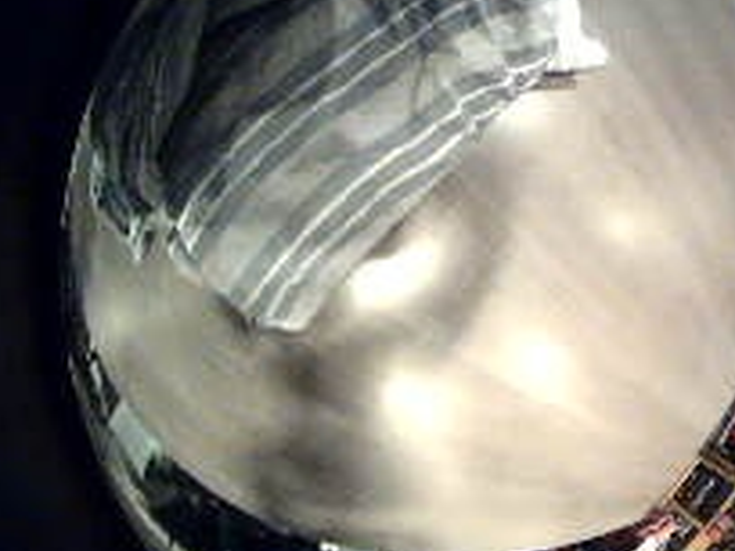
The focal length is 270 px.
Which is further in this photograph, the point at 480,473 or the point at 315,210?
the point at 480,473

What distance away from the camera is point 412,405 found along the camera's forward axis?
0.23 m

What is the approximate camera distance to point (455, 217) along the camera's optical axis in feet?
0.63

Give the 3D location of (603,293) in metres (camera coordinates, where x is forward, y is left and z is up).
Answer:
(0.184, -0.210, -0.020)

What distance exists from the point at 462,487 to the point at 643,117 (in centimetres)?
44.8

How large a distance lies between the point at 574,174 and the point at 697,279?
24.8 cm

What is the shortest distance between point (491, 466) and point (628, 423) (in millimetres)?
200

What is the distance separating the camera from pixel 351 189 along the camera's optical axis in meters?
0.14

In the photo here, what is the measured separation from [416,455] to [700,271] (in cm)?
41.3

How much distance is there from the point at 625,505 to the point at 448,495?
1.305ft

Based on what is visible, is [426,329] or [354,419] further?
[354,419]

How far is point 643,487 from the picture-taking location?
0.24 metres

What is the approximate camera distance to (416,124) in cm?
12.5

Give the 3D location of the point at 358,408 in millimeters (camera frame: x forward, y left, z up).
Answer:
(234, 16, -108)

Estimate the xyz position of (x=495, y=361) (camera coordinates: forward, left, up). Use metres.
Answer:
(0.211, -0.100, -0.076)

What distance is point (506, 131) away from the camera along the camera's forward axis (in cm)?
17.3

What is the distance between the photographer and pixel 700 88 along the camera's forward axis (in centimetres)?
10.7

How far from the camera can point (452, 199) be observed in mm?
190

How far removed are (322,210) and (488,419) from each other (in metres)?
0.22

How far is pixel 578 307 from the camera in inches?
7.52

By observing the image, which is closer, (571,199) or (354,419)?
(571,199)
